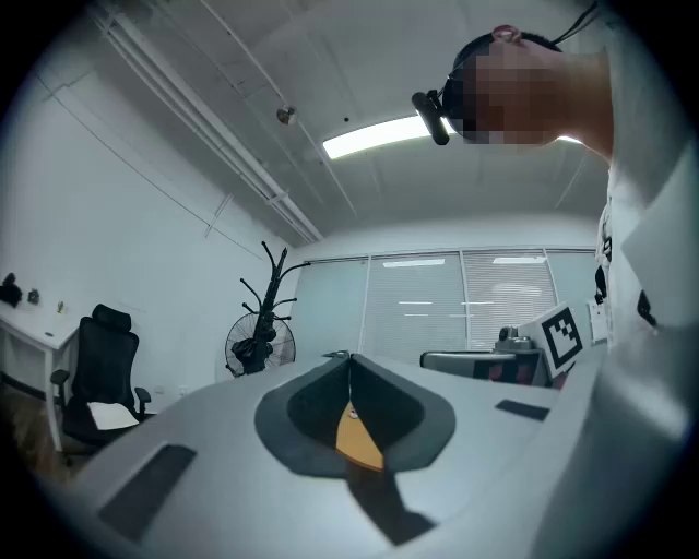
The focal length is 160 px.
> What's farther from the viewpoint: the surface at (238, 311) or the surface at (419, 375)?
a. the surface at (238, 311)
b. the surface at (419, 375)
a
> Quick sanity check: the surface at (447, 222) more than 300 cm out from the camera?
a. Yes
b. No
b
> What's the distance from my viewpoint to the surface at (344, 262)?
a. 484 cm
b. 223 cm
b
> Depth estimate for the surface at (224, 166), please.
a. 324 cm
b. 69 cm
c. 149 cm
c
